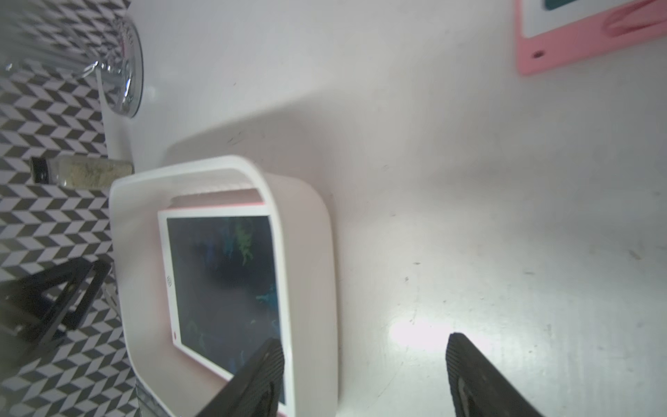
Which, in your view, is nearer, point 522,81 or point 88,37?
point 522,81

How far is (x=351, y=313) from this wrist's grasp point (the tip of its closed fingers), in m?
0.101

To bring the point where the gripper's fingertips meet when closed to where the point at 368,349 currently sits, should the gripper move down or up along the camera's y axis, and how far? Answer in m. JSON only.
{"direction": "down", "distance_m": 0.051}

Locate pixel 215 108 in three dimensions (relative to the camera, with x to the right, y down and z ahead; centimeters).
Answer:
(-14.8, -11.5, 27.6)

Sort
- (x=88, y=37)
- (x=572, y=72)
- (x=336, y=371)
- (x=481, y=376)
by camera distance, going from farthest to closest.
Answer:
(x=88, y=37) > (x=336, y=371) > (x=572, y=72) > (x=481, y=376)

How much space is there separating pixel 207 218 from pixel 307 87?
0.175m

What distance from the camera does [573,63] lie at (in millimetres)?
112

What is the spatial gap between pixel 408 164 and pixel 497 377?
0.389 feet

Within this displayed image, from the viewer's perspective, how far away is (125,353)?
0.599 m

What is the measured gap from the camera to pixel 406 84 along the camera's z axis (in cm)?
15.4

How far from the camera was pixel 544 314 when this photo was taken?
124mm

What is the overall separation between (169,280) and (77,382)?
19.18 inches

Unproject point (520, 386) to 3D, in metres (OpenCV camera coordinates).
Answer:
(0.103, 0.092, 0.133)

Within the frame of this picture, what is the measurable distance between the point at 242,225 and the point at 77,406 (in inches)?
28.12

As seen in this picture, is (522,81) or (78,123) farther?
(78,123)

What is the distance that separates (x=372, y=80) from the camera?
0.166 meters

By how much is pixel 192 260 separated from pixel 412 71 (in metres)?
0.307

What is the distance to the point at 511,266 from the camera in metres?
0.131

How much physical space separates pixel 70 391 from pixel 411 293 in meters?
0.817

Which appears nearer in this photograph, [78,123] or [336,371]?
[336,371]

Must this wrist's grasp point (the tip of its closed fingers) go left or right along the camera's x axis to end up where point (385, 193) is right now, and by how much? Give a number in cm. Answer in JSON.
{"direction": "right", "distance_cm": 3.2}

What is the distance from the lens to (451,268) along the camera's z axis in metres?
0.149

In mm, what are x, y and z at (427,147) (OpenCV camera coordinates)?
(57, -40, 151)

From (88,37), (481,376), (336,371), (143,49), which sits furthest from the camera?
(88,37)

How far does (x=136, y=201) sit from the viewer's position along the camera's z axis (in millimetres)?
316

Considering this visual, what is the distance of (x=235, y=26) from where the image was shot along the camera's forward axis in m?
0.246

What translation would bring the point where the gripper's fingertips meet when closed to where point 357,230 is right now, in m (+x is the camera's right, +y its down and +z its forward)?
(0.013, -0.038, 0.088)
